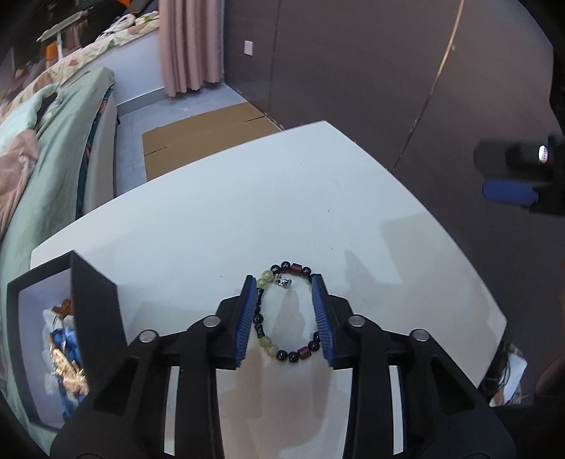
which is deeper the spot at <242, 248> or the spot at <287, 166>
Tell me briefly. -> The more distant is the spot at <287, 166>.
which is deeper the spot at <434, 70> or the spot at <171, 243>
Tell me briefly. -> The more distant is the spot at <434, 70>.
From where this photo was taken, how far away is the spot at <214, 276>? (in millimeters) Tell me briefly. -> Depth: 155 mm.
Need depth of the spot at <113, 281> from the camera. (in millimeters) Tell me briefly. -> The camera is 137 mm from the spot at <113, 281>.
